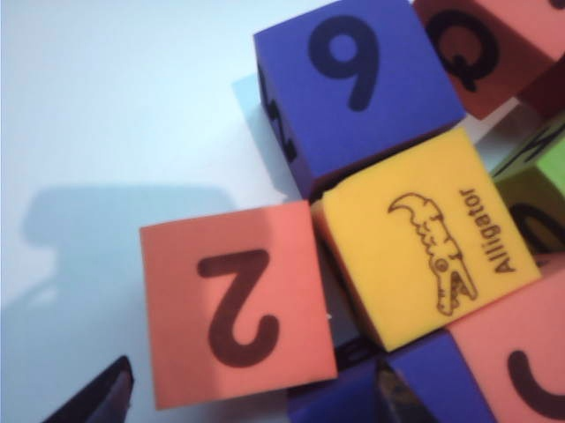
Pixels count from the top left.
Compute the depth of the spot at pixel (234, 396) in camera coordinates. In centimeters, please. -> ~11.0 cm
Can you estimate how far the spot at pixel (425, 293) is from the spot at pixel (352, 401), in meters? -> ~0.036 m
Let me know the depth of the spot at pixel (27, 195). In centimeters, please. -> ~16.8 cm
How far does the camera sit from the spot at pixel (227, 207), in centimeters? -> ~16.8 cm
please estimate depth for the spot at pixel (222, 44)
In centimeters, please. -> ~18.0 cm
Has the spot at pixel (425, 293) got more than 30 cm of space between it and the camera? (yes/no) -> no
